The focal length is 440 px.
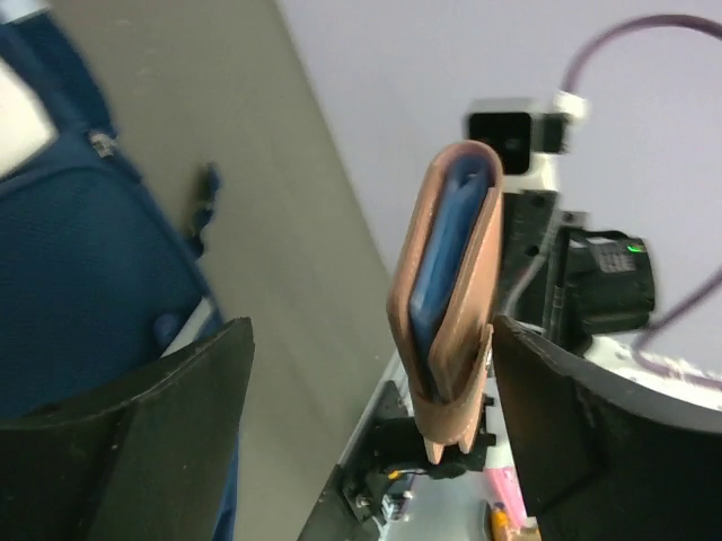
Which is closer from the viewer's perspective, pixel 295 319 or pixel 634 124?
pixel 295 319

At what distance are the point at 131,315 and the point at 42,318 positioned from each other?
0.129 feet

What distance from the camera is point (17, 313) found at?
0.162m

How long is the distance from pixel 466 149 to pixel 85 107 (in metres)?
0.240

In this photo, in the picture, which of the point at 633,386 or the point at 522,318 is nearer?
the point at 633,386

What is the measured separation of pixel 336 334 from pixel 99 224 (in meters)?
0.379

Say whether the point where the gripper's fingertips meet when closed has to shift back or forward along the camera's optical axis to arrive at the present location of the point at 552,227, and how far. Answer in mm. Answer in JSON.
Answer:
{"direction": "forward", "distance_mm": 87}

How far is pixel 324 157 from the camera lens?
643mm

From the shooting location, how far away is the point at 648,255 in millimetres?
293

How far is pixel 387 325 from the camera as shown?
0.694 meters

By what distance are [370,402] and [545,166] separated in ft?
1.347

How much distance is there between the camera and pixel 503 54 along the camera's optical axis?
60.6 centimetres

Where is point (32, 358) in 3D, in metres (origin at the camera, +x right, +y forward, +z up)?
(-0.126, 0.165, -0.033)

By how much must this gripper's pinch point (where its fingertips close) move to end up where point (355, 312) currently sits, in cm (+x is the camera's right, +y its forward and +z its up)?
(-1.6, 46.2, -3.8)

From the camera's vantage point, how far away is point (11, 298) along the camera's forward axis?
0.162 metres

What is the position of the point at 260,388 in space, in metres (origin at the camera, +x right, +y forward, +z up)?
(-0.100, 0.411, -0.109)

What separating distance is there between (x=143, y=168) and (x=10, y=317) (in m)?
0.223

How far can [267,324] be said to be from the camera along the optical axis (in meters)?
0.443

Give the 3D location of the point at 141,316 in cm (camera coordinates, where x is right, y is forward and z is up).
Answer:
(-10.8, 21.1, -2.2)

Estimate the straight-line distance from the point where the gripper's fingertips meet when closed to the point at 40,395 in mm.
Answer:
129

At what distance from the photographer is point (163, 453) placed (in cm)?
8.7

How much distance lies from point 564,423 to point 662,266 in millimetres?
672

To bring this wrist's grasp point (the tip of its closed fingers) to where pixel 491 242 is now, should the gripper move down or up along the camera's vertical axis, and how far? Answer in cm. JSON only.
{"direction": "up", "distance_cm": 2.7}

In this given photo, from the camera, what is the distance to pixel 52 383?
169 mm

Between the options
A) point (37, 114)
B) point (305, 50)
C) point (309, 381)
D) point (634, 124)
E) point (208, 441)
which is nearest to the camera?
point (208, 441)

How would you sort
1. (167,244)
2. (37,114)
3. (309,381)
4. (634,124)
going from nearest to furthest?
(37,114)
(167,244)
(309,381)
(634,124)

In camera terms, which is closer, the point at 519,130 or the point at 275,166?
the point at 519,130
